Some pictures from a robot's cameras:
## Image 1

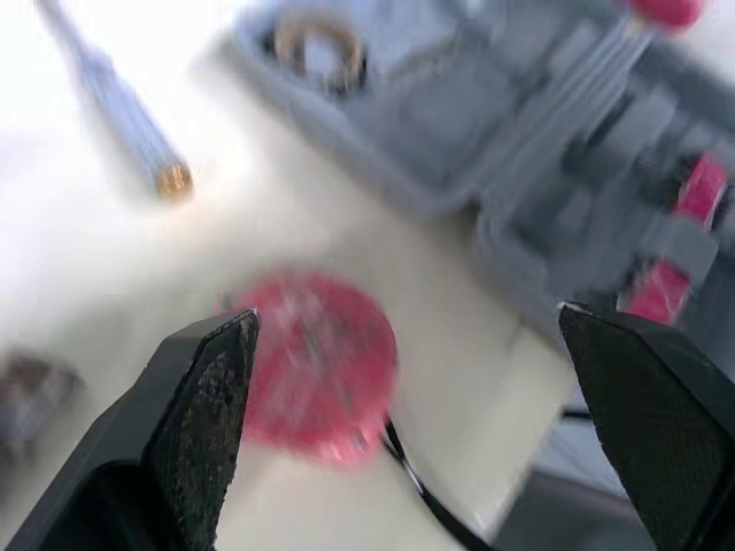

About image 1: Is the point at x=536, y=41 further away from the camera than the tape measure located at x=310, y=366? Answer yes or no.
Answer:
yes
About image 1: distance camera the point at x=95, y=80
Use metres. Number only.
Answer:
0.166
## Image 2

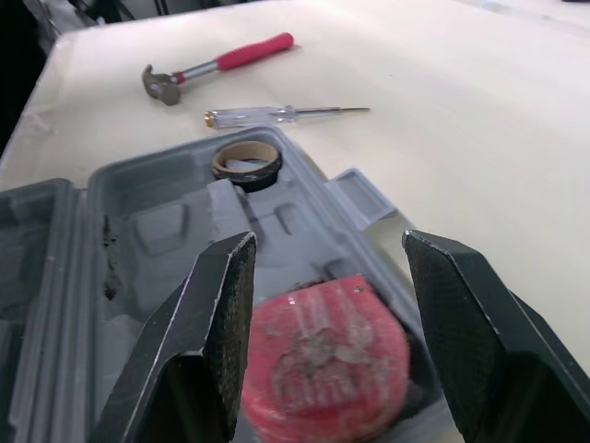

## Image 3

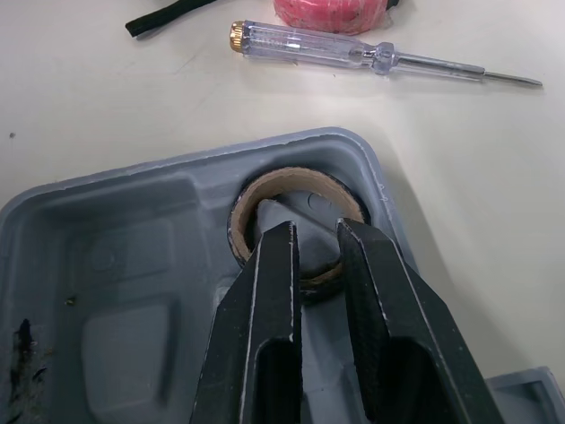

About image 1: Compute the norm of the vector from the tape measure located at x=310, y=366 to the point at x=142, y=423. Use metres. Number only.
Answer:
0.083
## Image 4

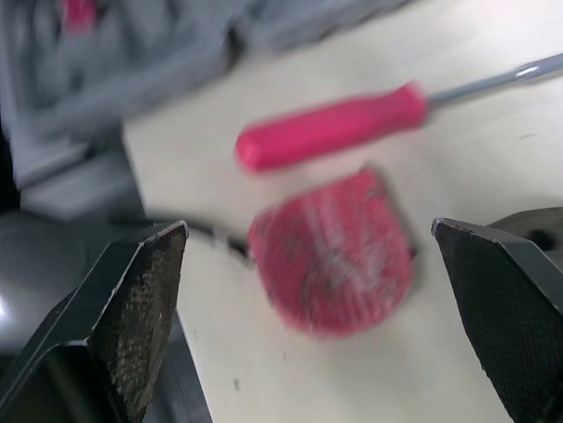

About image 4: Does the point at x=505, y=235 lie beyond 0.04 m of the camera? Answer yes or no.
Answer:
yes
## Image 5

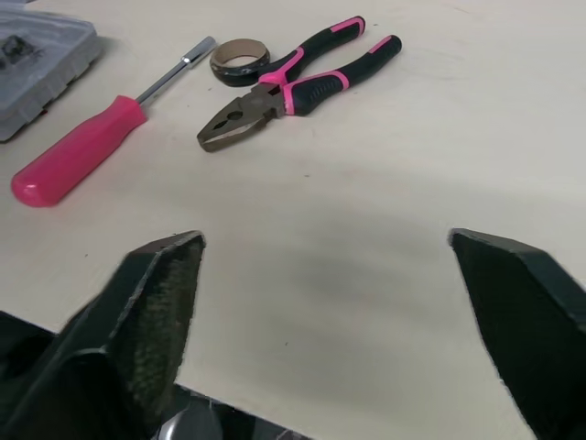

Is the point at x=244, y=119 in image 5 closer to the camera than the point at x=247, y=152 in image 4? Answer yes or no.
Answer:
no
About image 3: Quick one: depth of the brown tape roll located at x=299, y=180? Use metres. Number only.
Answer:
0.114
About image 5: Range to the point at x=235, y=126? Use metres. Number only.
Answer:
0.210
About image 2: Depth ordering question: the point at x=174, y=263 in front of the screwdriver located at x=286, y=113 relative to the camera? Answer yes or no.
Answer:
yes
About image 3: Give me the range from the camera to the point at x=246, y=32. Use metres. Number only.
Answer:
0.146
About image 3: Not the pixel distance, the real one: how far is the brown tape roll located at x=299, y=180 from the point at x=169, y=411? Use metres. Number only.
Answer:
0.075
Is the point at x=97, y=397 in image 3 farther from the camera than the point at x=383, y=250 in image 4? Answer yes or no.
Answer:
no
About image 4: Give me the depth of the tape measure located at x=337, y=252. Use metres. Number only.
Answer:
0.132
